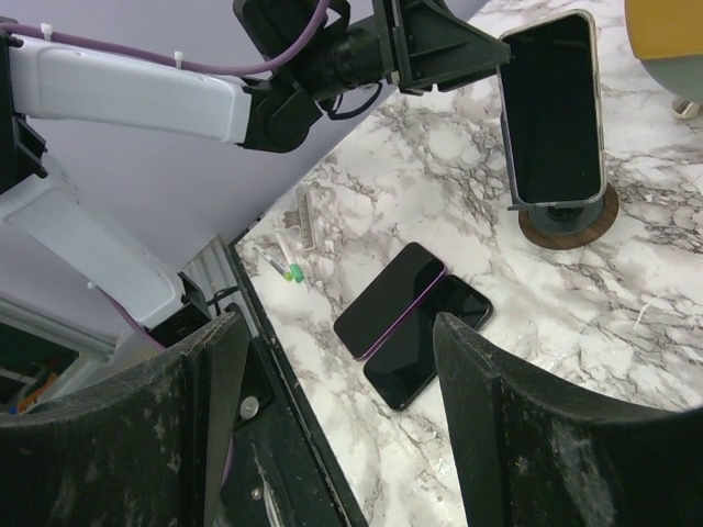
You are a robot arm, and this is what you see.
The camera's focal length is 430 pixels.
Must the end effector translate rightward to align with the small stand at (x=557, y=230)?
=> yes
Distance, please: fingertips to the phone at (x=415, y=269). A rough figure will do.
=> Roughly 36 centimeters.
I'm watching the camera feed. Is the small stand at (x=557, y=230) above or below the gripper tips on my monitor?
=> Above.
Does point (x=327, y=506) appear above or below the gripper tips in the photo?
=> Below.
